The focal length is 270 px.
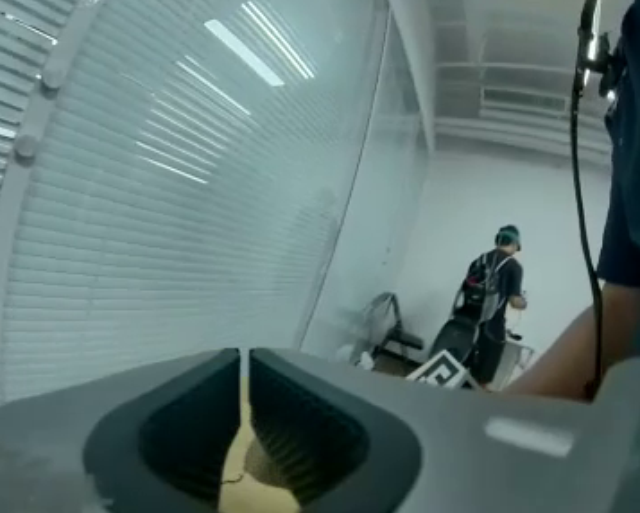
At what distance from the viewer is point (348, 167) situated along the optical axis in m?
1.092

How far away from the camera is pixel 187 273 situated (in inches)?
21.17

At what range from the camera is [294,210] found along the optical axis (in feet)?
2.732

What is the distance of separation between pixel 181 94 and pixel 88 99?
175 mm

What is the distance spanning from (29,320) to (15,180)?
0.231m

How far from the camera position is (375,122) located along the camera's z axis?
3.994ft

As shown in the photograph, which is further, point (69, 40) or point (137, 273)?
point (137, 273)

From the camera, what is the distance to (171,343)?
55.6 cm

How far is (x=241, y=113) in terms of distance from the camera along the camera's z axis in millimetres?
529

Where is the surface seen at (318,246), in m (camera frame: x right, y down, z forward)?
(-0.006, -0.036, 1.044)

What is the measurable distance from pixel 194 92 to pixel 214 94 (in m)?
0.049

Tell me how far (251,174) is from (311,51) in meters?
0.443

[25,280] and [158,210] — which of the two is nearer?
[25,280]

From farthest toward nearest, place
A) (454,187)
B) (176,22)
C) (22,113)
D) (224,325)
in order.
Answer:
(454,187) → (224,325) → (176,22) → (22,113)

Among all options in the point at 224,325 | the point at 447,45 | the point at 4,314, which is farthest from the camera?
the point at 447,45

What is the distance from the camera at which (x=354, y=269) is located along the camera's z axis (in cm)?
150.2

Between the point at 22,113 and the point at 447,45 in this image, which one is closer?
the point at 22,113

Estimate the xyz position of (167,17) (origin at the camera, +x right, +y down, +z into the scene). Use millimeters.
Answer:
(-239, -419, 306)

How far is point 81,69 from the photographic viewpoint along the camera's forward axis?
22.7cm

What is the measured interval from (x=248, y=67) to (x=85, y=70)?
1.187ft

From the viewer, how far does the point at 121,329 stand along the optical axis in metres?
0.432

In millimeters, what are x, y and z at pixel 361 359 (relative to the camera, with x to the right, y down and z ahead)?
(369, 873, 2367)

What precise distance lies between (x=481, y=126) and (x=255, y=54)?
276.7 cm
